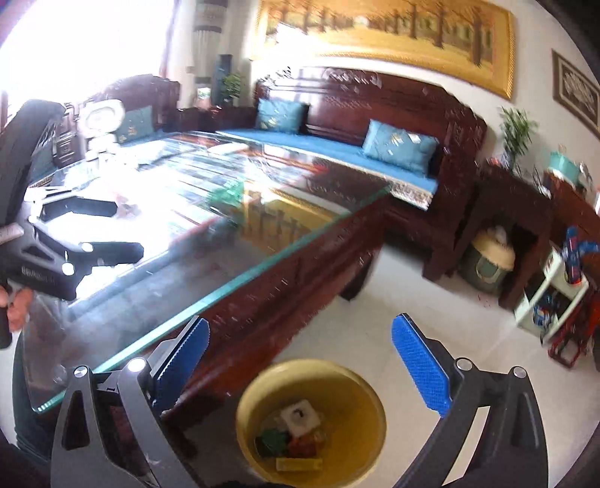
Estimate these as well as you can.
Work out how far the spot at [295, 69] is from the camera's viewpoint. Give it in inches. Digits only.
64.4

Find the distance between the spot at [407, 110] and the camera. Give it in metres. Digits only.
1.288

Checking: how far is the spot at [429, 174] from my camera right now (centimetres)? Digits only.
131.7

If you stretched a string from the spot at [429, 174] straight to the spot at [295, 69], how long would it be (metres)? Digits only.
1.510

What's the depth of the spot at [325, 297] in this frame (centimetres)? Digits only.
55.3

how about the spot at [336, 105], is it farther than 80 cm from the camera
Yep.

